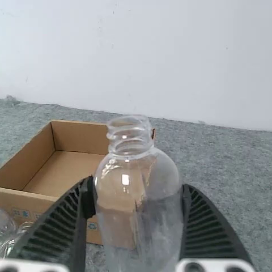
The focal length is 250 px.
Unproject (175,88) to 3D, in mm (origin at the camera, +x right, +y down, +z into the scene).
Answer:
(67, -81, 429)

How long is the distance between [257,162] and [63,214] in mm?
296

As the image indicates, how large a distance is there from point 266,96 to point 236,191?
18.3 centimetres

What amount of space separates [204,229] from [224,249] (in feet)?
0.039

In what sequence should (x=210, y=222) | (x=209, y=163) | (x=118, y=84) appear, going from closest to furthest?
(x=210, y=222)
(x=209, y=163)
(x=118, y=84)

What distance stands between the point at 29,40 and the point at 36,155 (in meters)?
0.249

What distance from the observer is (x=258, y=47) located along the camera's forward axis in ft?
1.185

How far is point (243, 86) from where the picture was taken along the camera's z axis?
396 millimetres

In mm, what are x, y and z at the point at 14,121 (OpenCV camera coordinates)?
(-220, -26, 467)

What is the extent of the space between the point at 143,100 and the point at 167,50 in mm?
97

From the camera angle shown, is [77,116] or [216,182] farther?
[77,116]

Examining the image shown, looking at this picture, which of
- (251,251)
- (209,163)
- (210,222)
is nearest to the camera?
(210,222)

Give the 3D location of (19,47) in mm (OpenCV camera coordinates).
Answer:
(-218, -164, 481)

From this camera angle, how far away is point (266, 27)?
0.346 meters

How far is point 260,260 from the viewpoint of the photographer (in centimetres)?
22.1

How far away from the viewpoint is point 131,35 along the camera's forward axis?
406 millimetres

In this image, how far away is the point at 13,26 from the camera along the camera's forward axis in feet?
1.510

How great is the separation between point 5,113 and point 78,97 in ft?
0.464

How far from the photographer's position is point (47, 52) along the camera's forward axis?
46.8 centimetres

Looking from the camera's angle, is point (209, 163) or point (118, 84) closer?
point (209, 163)

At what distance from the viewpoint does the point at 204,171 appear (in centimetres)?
32.0

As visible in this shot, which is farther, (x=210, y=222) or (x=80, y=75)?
(x=80, y=75)

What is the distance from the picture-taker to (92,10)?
1.330 ft
